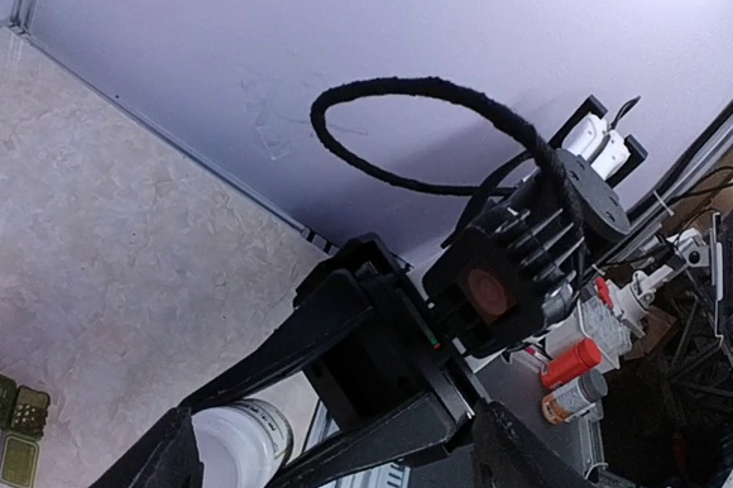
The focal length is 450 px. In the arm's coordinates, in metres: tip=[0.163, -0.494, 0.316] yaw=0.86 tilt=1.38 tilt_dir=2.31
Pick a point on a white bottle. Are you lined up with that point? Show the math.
White bottle: pixel (238, 445)
Spot straight below the gripper: (266, 469)
Error right in the picture ≈ -0.012 m
Error up in the picture ≈ 0.003 m
Picture right, in the arm's axes = (cos(yaw), sin(yaw)) = (cos(0.86), sin(0.86)) = (0.652, 0.758)
Picture up, in the arm's axes = (-sin(yaw), cos(yaw)) = (-0.758, 0.652)
Move = error right * picture right + error up * picture up = -0.012 * (0.652, 0.758) + 0.003 * (-0.758, 0.652) = (-0.010, -0.007) m
Target = tip + move = (0.163, -0.494) + (-0.010, -0.007) = (0.153, -0.501) m
Distance to move = sqrt((-0.010)^2 + (-0.007)^2) = 0.012 m
Lined up (within 0.02 m)? 0.012 < 0.02, so yes
